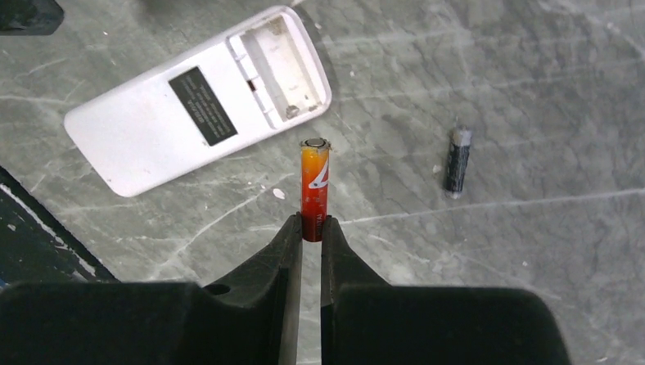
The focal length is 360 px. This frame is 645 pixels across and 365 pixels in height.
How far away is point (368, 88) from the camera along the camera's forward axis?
0.616 ft

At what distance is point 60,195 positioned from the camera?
8.60 inches

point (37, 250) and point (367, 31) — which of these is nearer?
point (367, 31)

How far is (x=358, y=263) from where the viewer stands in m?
0.093

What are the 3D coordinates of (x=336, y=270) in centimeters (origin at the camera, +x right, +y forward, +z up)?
(0.4, 8.8, -2.2)

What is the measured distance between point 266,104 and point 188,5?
0.060m

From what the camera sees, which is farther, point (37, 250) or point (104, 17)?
point (37, 250)

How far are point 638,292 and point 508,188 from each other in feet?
0.461

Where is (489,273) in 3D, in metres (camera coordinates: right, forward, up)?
(0.115, 0.242, -0.063)

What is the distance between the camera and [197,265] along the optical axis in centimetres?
24.1

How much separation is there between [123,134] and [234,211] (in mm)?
75

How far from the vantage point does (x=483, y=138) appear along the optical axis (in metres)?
0.199

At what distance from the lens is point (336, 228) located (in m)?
0.124

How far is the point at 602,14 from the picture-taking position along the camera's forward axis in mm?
171

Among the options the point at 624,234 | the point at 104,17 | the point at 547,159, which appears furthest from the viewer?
the point at 624,234

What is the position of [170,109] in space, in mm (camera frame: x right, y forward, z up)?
(-75, 175, 36)

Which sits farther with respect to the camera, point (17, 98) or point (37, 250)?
point (37, 250)

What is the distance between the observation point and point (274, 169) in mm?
209

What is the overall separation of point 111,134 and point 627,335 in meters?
0.380

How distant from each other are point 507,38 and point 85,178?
0.815ft

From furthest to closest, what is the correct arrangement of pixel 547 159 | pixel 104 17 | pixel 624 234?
1. pixel 624 234
2. pixel 547 159
3. pixel 104 17

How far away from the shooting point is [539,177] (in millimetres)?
210

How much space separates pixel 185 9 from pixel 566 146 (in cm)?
21.9
